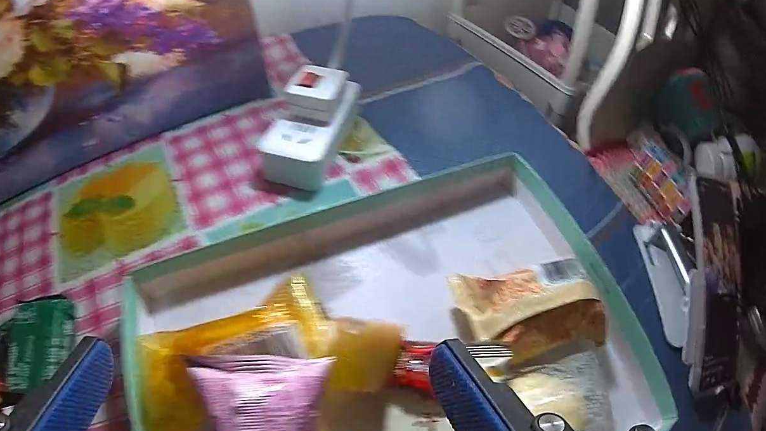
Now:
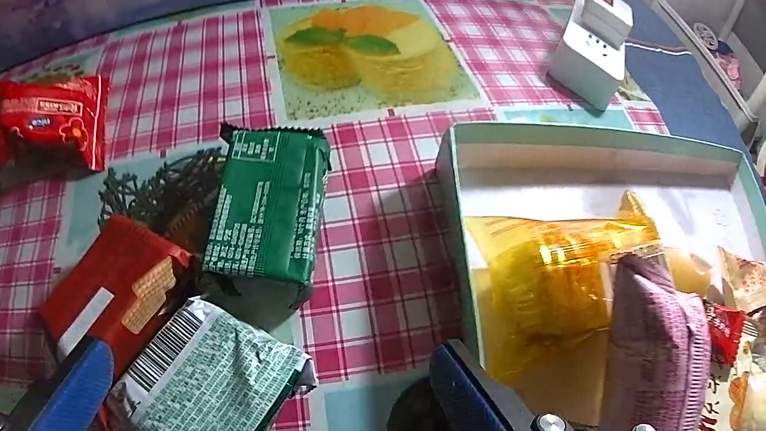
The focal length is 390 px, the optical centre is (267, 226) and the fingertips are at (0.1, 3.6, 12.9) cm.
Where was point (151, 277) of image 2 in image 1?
out of view
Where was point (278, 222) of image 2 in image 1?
[38, 359]
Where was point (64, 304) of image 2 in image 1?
out of view
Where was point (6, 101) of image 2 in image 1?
out of view
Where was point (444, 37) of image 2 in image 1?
[171, 178]
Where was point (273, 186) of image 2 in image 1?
[35, 337]
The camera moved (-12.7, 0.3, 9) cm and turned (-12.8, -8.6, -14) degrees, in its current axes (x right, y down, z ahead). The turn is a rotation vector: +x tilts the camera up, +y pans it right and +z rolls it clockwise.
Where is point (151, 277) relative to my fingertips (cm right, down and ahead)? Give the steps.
Match in image 1: out of view, so can't triangulate
Depth by eye ~ 13.8 cm
Right of the camera = (x - centre x) * depth / focal length = (151 - 267) * 13.8 / 390 = -4.1 cm
Down from the camera = (y - centre y) * depth / focal length = (277 - 226) * 13.8 / 390 = 1.8 cm
Offset = (right, down, depth) - fingertips = (-4.1, 1.8, 13.8) - (0.1, 3.6, 12.9) = (-4.2, -1.8, 0.9) cm
Between the fingers? maybe
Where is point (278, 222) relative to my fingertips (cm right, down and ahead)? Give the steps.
Match in image 1: (38, 359)
Lens distortion: too large to triangulate
Depth by eye ~ 14.7 cm
Right of the camera = (x - centre x) * depth / focal length = (278 - 267) * 14.7 / 390 = 0.4 cm
Down from the camera = (y - centre y) * depth / focal length = (222 - 226) * 14.7 / 390 = -0.2 cm
Offset = (right, down, depth) - fingertips = (0.4, -0.2, 14.7) - (0.1, 3.6, 12.9) = (0.3, -3.8, 1.8) cm
Between the fingers? no
